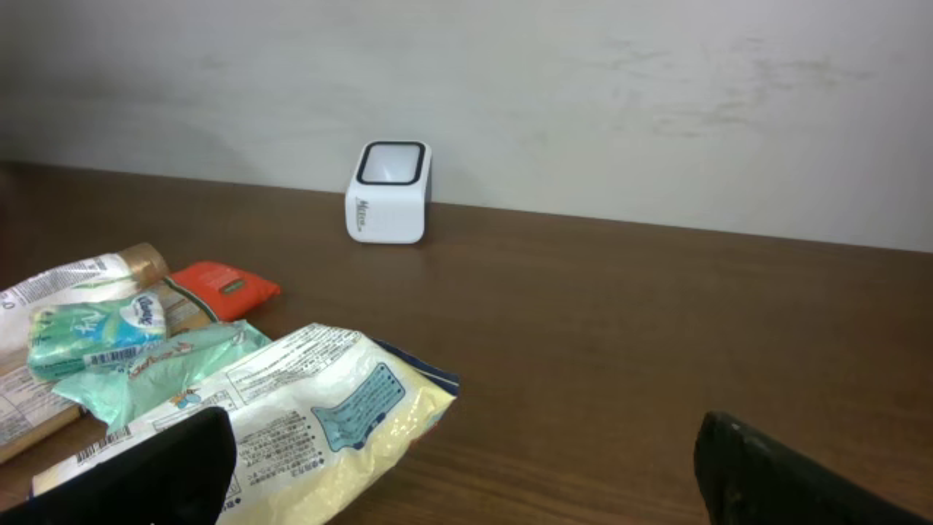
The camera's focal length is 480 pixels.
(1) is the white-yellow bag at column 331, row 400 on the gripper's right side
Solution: No.
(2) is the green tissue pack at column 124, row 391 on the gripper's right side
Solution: No.
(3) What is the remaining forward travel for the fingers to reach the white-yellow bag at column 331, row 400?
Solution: Something like 160 mm.
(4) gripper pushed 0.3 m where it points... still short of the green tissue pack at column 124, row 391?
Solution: No.
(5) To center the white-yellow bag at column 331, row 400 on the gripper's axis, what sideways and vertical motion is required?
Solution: The in-plane displacement from the gripper axis to the white-yellow bag at column 331, row 400 amounts to 83 mm left and 131 mm down.
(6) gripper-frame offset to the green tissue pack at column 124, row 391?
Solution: Move the gripper 208 mm left, 121 mm down and 155 mm forward.
